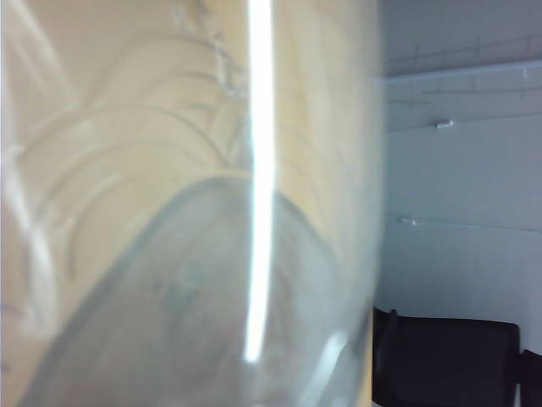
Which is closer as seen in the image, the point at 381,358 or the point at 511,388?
the point at 381,358

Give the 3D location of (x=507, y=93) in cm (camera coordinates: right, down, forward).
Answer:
(87.3, -40.9, 145.7)

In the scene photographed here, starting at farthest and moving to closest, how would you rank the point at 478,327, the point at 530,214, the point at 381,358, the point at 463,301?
1. the point at 463,301
2. the point at 530,214
3. the point at 478,327
4. the point at 381,358

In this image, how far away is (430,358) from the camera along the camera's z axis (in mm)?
1355

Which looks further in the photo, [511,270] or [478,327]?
[511,270]

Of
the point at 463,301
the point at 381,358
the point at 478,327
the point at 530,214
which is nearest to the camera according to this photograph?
the point at 381,358

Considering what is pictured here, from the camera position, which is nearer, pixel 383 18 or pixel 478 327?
pixel 478 327

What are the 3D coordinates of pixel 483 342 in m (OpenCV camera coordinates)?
(0.700, 0.475, 1.307)

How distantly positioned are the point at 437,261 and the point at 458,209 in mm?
241

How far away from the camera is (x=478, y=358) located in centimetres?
133.1

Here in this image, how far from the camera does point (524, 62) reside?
141.6cm

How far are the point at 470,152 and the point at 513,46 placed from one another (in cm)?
40.8

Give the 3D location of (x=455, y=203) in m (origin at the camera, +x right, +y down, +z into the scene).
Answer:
(0.736, 0.007, 1.588)

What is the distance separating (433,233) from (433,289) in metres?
0.245

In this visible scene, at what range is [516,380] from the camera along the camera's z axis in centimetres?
133.8

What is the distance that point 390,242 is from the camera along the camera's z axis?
173.2 cm

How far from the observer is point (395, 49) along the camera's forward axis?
163.8 cm

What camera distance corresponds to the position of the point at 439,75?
5.123ft

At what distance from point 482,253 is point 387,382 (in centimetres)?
63.6

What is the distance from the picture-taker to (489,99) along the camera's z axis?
4.884ft

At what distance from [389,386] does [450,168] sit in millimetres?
886

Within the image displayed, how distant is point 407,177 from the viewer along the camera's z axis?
65.62 inches

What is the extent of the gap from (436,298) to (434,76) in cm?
93.0
